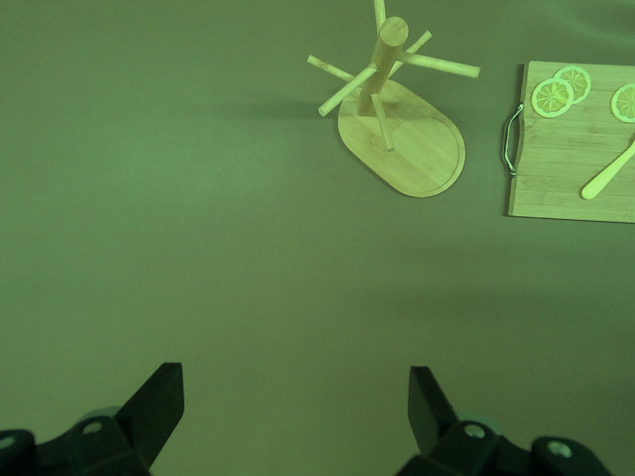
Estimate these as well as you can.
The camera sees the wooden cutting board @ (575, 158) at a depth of 60 cm.
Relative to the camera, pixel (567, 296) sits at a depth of 64 cm.
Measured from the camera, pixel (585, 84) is 58 cm away.
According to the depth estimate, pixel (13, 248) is 65 cm from the camera.
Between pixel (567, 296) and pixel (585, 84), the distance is 34 cm.
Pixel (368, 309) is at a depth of 65 cm.
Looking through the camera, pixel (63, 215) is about 64 cm away.
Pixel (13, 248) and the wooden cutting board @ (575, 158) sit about 94 cm from each other.
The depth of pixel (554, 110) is 59 cm.
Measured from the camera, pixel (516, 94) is 60 cm away.
